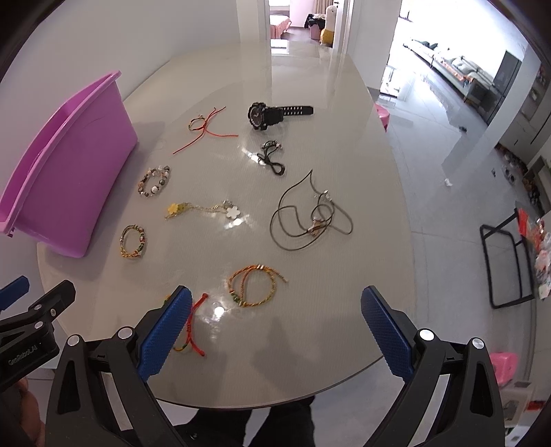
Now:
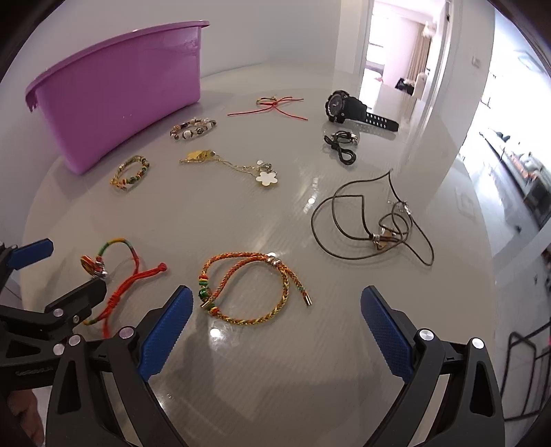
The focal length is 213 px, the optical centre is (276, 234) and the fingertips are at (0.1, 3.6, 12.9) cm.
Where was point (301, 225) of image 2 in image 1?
[265, 238]
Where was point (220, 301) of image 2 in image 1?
[245, 298]
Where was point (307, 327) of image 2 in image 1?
[290, 293]
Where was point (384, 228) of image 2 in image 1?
[314, 220]
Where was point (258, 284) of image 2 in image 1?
[258, 282]
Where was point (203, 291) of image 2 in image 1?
[235, 298]
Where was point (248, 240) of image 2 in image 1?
[241, 259]
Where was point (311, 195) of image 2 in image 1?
[264, 212]
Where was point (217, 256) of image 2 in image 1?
[231, 276]
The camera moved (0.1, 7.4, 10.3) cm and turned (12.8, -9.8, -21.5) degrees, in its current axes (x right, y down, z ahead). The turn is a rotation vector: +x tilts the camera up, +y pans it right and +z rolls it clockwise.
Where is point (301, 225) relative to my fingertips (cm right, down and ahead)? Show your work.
In image 1: (265, 238)
Lens distortion: small
With the camera's turn undone = (265, 238) rotated by (-12.8, 9.8, 21.5) degrees = (291, 288)
Disparity in y = 288 − 225 = 63 px
Pixels from centre = 288 − 234 = 54 px
Depth = (focal length × move down − pixels from centre × move ahead) / disparity = (213 × 7.4 − 54 × 10.3) / 63 = (1576.2 − 556.2) / 63 = 1020 / 63 = 16.2 cm
Right of the camera = (x − centre x) × depth / focal length = (301 − 276) × 16.2 / 213 = 1.9 cm
Down from the camera = (y − centre y) × depth / focal length = (225 − 234) × 16.2 / 213 = -0.7 cm
From the fingertips = (right, down, depth) − fingertips = (1.9, -0.7, 16.2) − (0.1, 3.6, 12.9) = (1.8, -4.3, 3.3) cm
Would closing now pinch that exact spot? no
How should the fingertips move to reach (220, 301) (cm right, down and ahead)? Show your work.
In image 1: (245, 298)
Lens distortion: small
With the camera's turn undone = (245, 298) rotated by (-12.8, 9.8, 21.5) degrees = (248, 341)
Disparity in y = 341 − 301 = 40 px
Pixels from centre = 341 − 234 = 107 px
Depth = (focal length × move down − pixels from centre × move ahead) / disparity = (213 × 7.4 − 107 × 10.3) / 40 = (1576.2 − 1102.1) / 40 = 474.1 / 40 = 11.9 cm
Right of the camera ≈ -3.3 cm
Down from the camera ≈ 4.0 cm
From the fingertips = (right, down, depth) − fingertips = (-3.3, 4.0, 11.9) − (0.1, 3.6, 12.9) = (-3.4, 0.4, -1.0) cm
Would closing now pinch that exact spot? maybe
